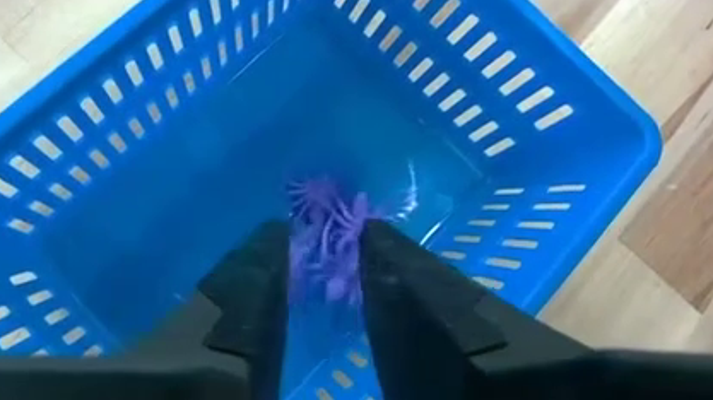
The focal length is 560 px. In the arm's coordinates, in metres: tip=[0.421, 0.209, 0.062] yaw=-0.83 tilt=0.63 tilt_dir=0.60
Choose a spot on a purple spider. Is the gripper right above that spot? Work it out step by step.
Purple spider: at (325, 229)
Where the gripper would land: (290, 269)
Offset right in the image ~ 0.011 m
Offset up in the image ~ 0.012 m
Image right, in the arm's axes = (cos(yaw), sin(yaw)) = (cos(-0.83), sin(-0.83)) = (0.675, -0.738)
Image up, in the arm's axes = (-sin(yaw), cos(yaw)) = (0.738, 0.675)
Move = offset right * image right + offset up * image up = 0.011 * (0.675, -0.738) + 0.012 * (0.738, 0.675) = (0.016, 0.000) m
Target = tip + move = (0.421, 0.209) + (0.016, 0.000) = (0.437, 0.209) m
Distance to move = sqrt(0.016**2 + 0.000**2) = 0.016 m
Lined up (within 0.02 m)? 0.016 < 0.02, so yes
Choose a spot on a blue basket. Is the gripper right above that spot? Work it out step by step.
Blue basket: at (70, 164)
Where the gripper would land: (290, 269)
Offset right in the image ~ -0.063 m
Offset up in the image ~ 0.026 m
Image right, in the arm's axes = (cos(yaw), sin(yaw)) = (cos(-0.83), sin(-0.83)) = (0.675, -0.738)
Image up, in the arm's axes = (-sin(yaw), cos(yaw)) = (0.738, 0.675)
Move = offset right * image right + offset up * image up = -0.063 * (0.675, -0.738) + 0.026 * (0.738, 0.675) = (-0.023, 0.064) m
Target = tip + move = (0.421, 0.209) + (-0.023, 0.064) = (0.398, 0.273) m
Distance to move = sqrt((-0.023)**2 + 0.064**2) = 0.068 m
Lined up (within 0.02 m)? 0.068 >= 0.02, so no
